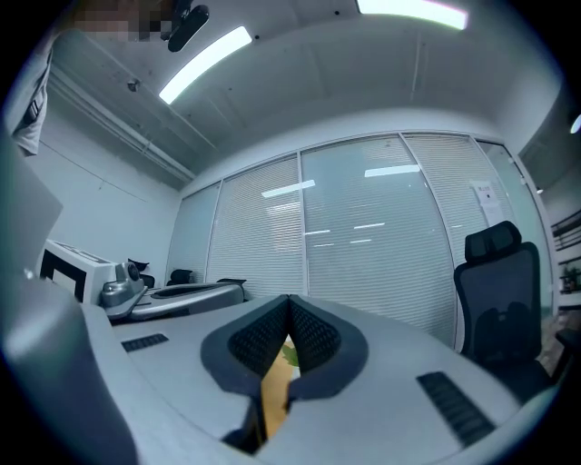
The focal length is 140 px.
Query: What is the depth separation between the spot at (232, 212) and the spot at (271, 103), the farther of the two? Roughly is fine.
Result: Close to 0.3 metres.
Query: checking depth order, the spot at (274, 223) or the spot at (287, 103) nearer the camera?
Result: The spot at (274, 223) is nearer the lens.
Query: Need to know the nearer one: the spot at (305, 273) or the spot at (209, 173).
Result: The nearer one is the spot at (305, 273).
